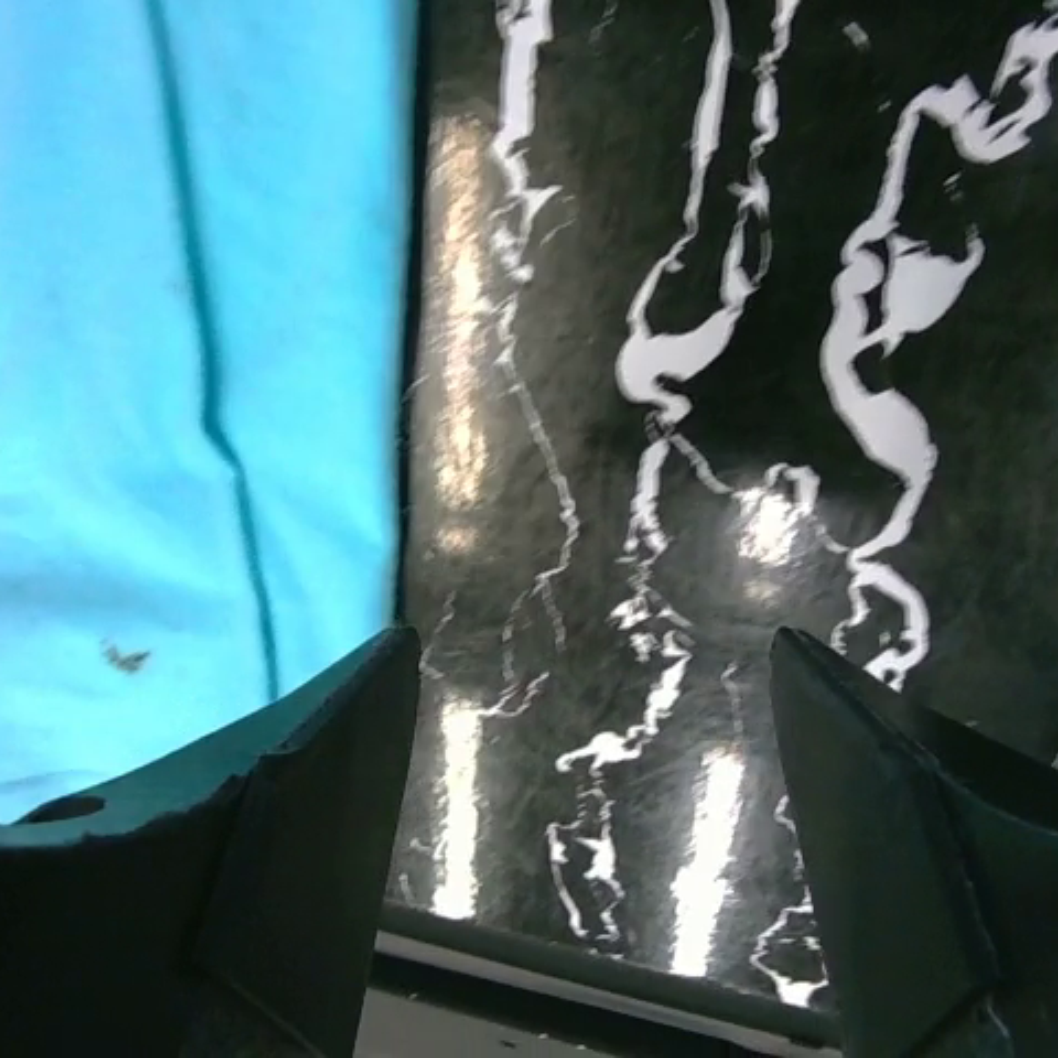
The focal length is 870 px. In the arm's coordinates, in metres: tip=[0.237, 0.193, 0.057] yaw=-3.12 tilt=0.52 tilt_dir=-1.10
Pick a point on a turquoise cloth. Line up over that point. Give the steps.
Turquoise cloth: at (148, 199)
Going straight down, the gripper lands at: (644, 543)
Offset right in the picture ≈ -0.100 m
Offset up in the picture ≈ 0.072 m
Picture right, in the arm's axes = (cos(yaw), sin(yaw)) = (cos(-3.12), sin(-3.12)) = (-1.000, -0.022)
Picture up, in the arm's axes = (-sin(yaw), cos(yaw)) = (0.022, -1.000)
Move = offset right · picture right + offset up · picture up = -0.100 · (-1.000, -0.022) + 0.072 · (0.022, -1.000) = (0.102, -0.070) m
New position = tip + move = (0.237, 0.193) + (0.102, -0.070) = (0.339, 0.123) m
Distance to move = √(0.102² + (-0.070)²) = 0.124 m
Lined up before moving (within 0.02 m)? 0.124 ≥ 0.02, so no
